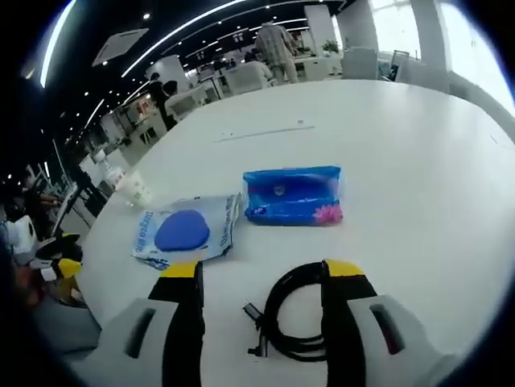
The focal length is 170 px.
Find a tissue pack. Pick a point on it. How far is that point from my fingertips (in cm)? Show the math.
Where the fingertips would meet: at (274, 260), depth ~ 12.8 cm
Tissue pack: at (294, 195), depth ~ 21.5 cm
Ahead = object depth - fingertip depth = 21.5 - 12.8 = 8.7 cm
Right of the fingertips ~ 3.3 cm
Down from the fingertips ~ -5.0 cm
Distance = sqrt(ahead**2 + right**2 + down**2) = sqrt(8.7**2 + 3.3**2 + (-5.0)**2) = 10.6 cm
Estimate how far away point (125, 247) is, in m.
0.267
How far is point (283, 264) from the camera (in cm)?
17.7
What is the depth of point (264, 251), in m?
0.197
